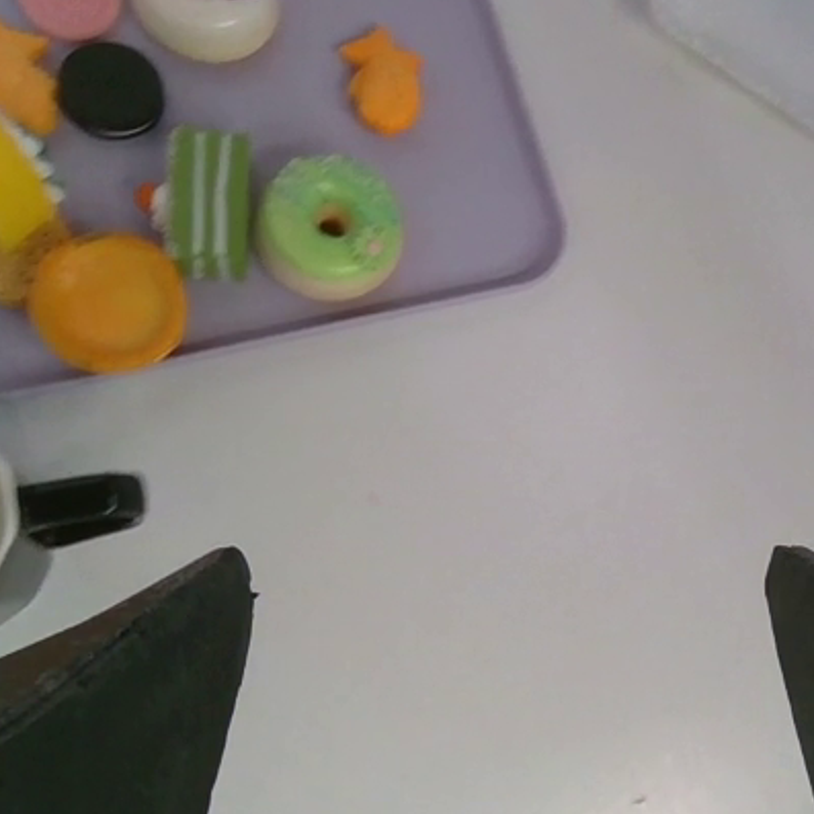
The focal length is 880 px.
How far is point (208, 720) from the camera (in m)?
0.13
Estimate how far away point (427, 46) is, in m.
0.47
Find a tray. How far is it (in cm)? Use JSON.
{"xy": [462, 165], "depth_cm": 46.4}
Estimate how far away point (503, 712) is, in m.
0.42
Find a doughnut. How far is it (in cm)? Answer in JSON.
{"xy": [331, 232], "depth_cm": 41.8}
